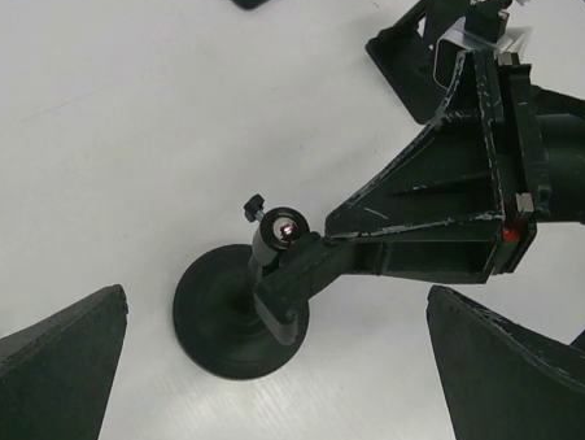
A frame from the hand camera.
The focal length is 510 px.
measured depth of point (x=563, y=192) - 25cm
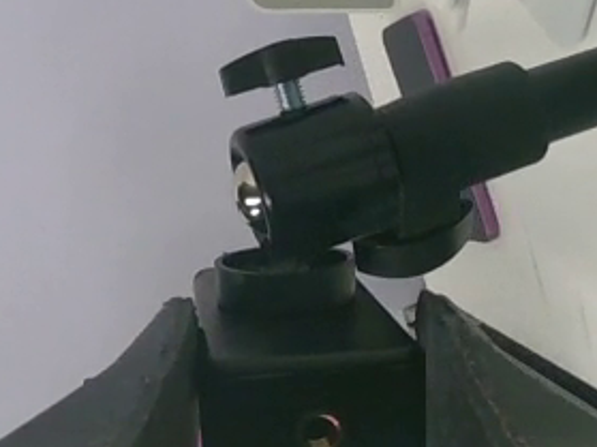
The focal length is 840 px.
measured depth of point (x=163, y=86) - 69cm
